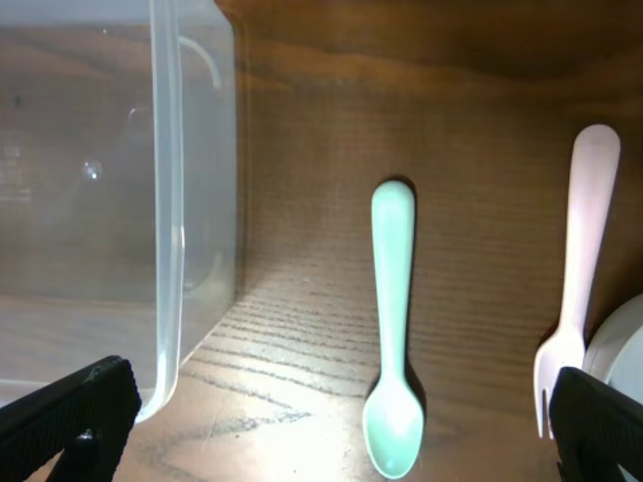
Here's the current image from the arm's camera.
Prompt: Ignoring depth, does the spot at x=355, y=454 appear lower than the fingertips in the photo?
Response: yes

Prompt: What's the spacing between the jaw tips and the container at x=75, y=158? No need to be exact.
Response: 23 cm

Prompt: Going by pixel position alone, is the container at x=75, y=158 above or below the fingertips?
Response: above

